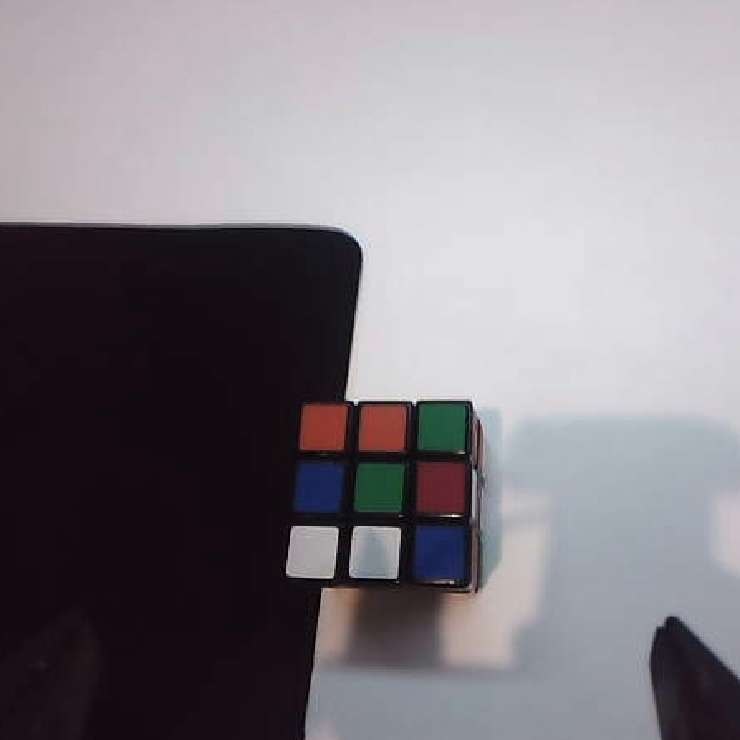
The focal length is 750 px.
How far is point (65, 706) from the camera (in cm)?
8.7
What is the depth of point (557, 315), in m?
0.305
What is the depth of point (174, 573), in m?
0.286
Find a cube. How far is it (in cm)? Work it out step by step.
Position in the image: (389, 470)
Edges: (383, 586), (390, 400)
Apparent size = √((390 − 383)² + (586 − 400)²) = 186 px
Actual size ≈ 5.6 cm
Distance from the camera = focal length × actual size / apparent size = 750 × 5.6 / 186 = 22.6 cm
